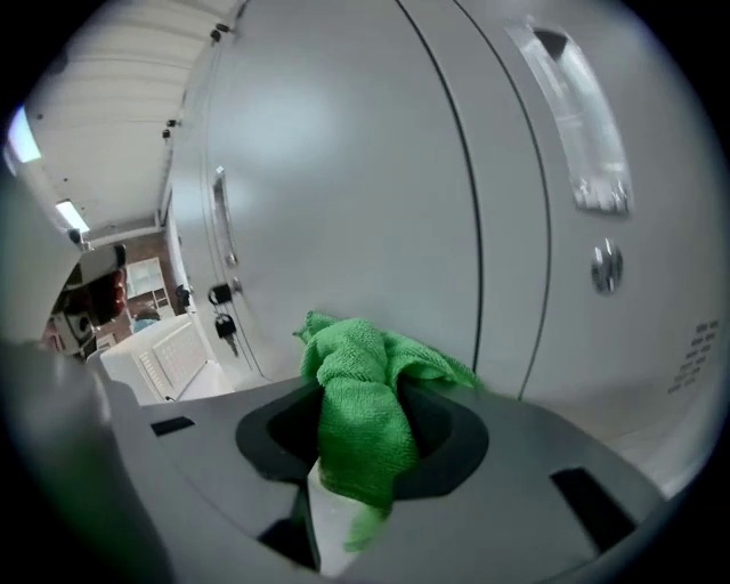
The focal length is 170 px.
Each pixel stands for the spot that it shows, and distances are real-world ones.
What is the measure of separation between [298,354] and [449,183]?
0.175 meters

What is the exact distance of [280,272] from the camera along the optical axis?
130mm

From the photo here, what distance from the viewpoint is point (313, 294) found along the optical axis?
12.0cm

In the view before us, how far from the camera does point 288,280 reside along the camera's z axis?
0.421ft

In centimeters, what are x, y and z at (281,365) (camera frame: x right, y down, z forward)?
(-9.8, 9.0, 18.1)

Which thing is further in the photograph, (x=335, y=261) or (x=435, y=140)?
(x=335, y=261)

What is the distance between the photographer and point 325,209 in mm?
95

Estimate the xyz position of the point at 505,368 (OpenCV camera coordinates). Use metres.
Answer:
(0.078, 0.044, 0.074)

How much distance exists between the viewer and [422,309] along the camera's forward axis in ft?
0.288

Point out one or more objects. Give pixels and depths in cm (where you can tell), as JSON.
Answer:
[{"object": "cloth", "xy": [359, 400], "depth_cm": 6.7}, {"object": "key", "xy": [225, 330]}]

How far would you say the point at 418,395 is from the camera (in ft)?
0.234

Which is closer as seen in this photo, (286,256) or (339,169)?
(339,169)

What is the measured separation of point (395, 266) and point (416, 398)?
6.6 cm

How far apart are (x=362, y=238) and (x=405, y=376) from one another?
0.256 ft

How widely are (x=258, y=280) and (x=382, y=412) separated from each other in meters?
0.151

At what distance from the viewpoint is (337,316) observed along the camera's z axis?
117 mm

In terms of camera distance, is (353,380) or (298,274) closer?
(353,380)

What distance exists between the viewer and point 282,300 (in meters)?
0.139
